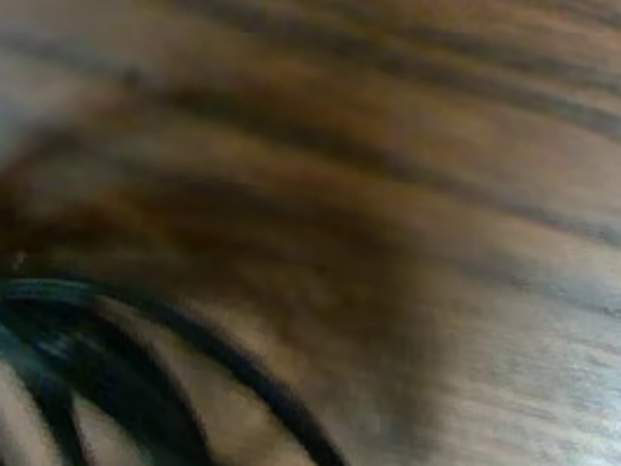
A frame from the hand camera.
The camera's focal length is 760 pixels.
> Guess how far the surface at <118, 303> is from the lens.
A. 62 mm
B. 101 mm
B. 101 mm
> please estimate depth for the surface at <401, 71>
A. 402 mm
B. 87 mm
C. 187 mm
B. 87 mm
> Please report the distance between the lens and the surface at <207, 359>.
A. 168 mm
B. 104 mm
B. 104 mm
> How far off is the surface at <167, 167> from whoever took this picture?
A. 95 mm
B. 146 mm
A. 95 mm
